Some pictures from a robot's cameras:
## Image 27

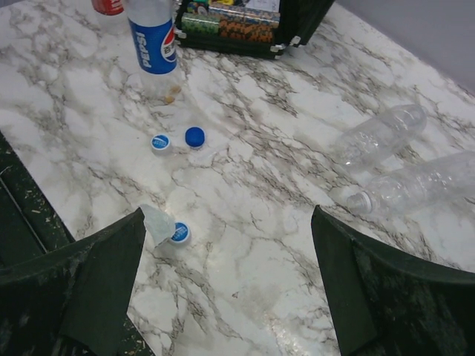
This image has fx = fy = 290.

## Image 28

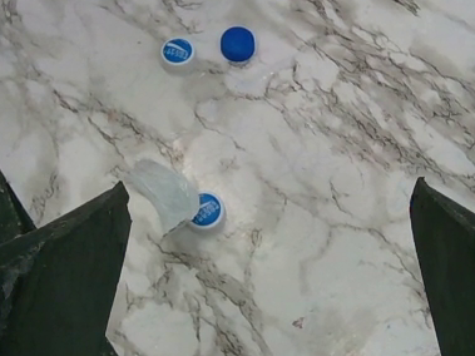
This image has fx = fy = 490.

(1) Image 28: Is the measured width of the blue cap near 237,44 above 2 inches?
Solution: No
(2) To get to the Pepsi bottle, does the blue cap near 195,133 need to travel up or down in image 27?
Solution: Up
